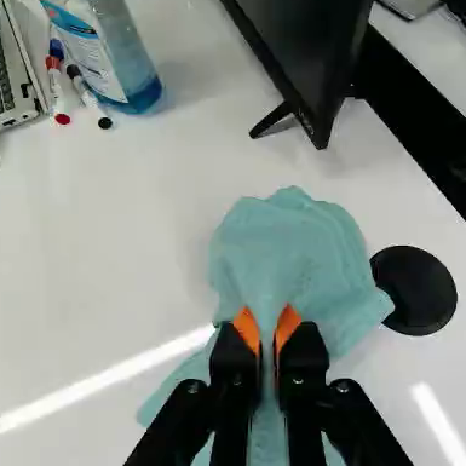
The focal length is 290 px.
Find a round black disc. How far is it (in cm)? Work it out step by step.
Pixel: (419, 291)
Edges: (406, 246), (427, 335)
Size in the image = √((427 − 406)² + (335 − 246)²) = 91 px
True size ≈ 8.8 cm
Distance = focal length × true size / size in the image = 290 × 8.8 / 91 = 28.0 cm
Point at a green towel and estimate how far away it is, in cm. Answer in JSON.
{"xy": [285, 254], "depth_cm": 17.2}
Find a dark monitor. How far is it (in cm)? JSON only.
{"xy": [297, 17], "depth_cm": 23.4}
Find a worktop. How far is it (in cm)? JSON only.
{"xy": [47, 315], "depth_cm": 28.3}
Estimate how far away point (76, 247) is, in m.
0.307
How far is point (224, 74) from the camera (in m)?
0.391
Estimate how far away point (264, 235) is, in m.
0.182
